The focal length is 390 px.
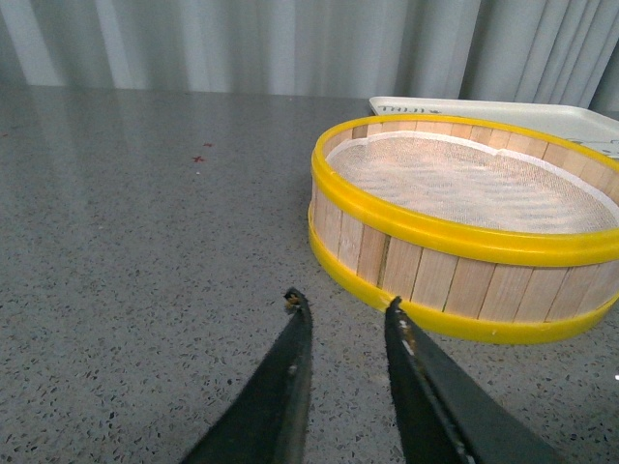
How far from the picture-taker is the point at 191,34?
64.4 cm

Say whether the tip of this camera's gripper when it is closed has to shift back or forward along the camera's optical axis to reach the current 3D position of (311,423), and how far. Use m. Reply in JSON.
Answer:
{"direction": "forward", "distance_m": 0.063}

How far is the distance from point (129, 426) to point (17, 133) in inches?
18.18

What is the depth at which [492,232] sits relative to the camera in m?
0.179

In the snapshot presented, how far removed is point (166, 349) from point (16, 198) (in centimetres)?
23.7

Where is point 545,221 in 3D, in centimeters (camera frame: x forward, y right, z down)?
(27.1, 16.7, -1.1)

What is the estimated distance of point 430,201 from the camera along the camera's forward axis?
11.35 inches

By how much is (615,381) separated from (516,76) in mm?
650

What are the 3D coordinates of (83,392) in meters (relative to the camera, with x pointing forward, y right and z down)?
(0.172, -0.101, 0.070)

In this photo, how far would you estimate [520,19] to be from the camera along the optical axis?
630mm

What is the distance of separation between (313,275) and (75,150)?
33.7 centimetres

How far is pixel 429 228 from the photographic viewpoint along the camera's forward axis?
187 millimetres

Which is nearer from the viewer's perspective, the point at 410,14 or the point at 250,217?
the point at 250,217

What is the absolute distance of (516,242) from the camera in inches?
7.00

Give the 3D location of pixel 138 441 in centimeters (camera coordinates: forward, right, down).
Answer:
(15.5, -6.9, 8.3)

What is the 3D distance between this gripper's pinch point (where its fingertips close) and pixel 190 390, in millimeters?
109

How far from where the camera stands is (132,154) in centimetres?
42.2

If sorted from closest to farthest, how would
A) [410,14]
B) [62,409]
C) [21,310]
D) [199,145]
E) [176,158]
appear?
[62,409]
[21,310]
[176,158]
[199,145]
[410,14]

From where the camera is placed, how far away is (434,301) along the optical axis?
0.673ft

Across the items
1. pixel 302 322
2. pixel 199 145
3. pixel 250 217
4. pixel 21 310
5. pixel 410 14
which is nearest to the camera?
pixel 302 322

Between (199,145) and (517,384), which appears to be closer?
(517,384)

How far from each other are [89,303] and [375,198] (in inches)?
6.79

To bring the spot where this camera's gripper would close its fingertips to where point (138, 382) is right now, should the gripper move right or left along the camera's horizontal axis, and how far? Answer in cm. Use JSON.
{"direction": "left", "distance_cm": 8.8}

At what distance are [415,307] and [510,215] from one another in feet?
0.398

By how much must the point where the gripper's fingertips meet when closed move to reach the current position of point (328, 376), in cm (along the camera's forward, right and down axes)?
(8.4, 0.1, 4.6)

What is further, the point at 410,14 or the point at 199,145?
the point at 410,14

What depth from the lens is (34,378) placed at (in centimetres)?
17.7
